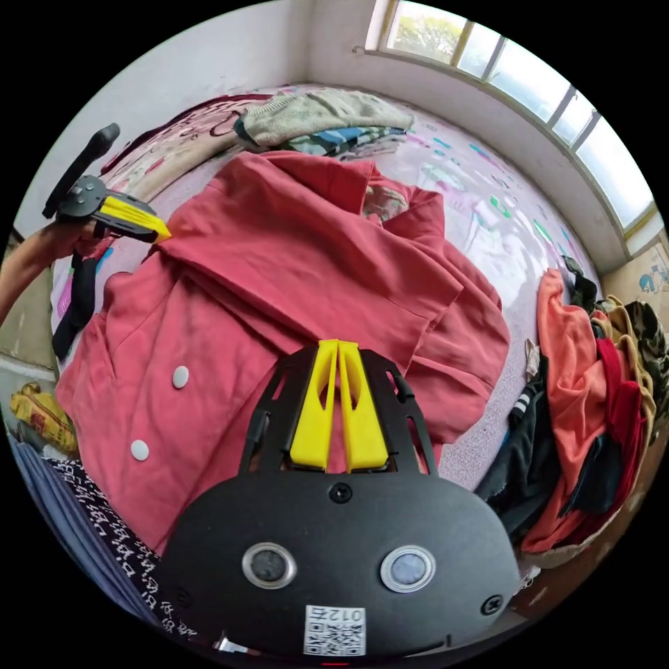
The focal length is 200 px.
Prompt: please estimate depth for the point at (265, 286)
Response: about 254 millimetres

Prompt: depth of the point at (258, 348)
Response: about 240 millimetres

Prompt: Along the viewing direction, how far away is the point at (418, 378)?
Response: about 234 millimetres

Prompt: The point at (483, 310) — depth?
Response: about 254 millimetres

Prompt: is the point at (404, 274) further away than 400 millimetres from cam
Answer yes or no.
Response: no

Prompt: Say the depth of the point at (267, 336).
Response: about 241 millimetres

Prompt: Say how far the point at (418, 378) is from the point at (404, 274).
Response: about 142 millimetres

